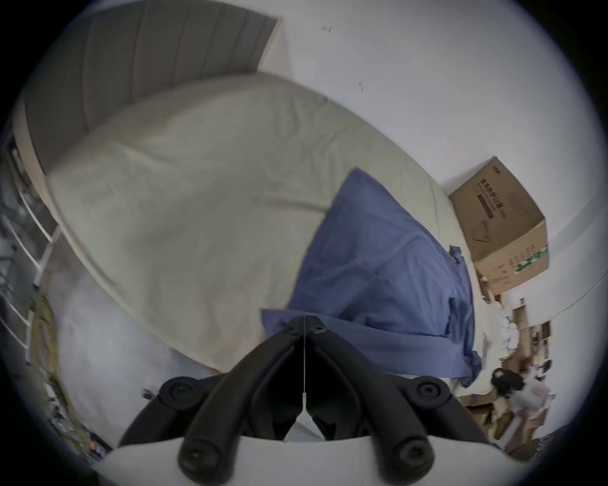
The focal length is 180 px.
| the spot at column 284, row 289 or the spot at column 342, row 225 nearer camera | The spot at column 284, row 289. |
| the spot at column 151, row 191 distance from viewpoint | 20.9 centimetres. |
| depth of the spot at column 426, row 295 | 34.4 centimetres. |
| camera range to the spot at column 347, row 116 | 79.4 centimetres. |
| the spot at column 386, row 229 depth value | 38.4 centimetres. |
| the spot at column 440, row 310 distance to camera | 34.5 centimetres. |
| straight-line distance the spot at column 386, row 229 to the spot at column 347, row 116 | 77.0 centimetres. |
